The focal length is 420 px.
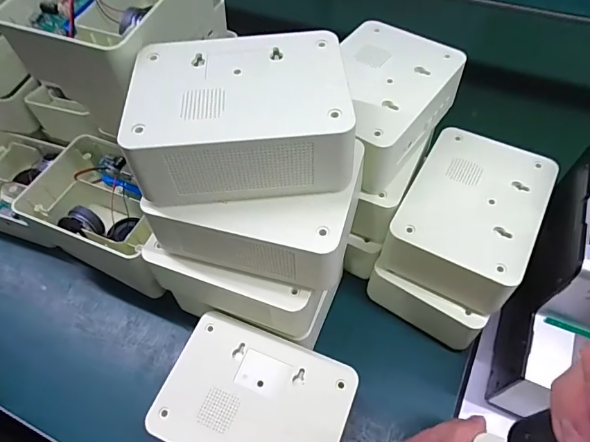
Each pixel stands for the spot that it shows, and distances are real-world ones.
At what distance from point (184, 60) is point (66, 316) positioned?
29.2 cm

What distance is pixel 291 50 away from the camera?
28.2 cm

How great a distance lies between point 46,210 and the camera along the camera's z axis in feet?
1.253

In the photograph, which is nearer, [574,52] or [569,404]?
[569,404]

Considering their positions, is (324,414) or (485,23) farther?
(485,23)

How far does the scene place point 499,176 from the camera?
358mm

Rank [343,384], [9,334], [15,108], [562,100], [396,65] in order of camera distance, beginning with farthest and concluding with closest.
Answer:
[562,100], [15,108], [9,334], [396,65], [343,384]

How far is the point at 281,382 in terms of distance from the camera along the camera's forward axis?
32.2cm

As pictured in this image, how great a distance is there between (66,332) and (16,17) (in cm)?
28.1

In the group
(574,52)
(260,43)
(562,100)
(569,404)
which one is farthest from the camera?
(574,52)

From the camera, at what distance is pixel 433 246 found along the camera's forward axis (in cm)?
32.5

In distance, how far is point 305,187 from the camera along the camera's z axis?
0.892ft

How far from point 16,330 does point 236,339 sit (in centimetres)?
24.1

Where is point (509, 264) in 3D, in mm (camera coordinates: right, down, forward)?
(159, 33, 312)

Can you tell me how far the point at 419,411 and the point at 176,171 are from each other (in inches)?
12.92

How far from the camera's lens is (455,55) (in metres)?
0.361

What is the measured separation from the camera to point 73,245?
1.475 ft

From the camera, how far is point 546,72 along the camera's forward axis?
2.320 ft

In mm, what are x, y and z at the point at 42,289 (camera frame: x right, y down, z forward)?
(-264, 71, 433)

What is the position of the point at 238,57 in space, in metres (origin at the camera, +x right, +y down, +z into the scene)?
(-0.038, -0.108, 0.277)

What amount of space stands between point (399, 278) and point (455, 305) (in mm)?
51

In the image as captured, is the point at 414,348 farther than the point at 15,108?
No

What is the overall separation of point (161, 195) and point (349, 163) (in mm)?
122
